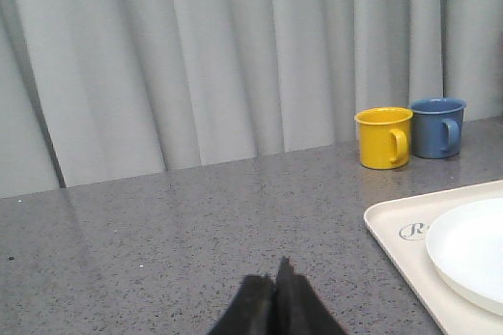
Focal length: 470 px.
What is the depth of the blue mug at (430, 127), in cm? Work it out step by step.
True size ≈ 6.3 cm
Edge pixels: (412, 127), (461, 127)
Size in pixels = 461 - 412 = 49 px
Depth = focal length * true size / size in pixels = 470 * 6.3 / 49 = 60.4 cm
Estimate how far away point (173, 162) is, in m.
0.764
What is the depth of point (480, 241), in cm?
44.3
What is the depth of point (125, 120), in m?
0.706
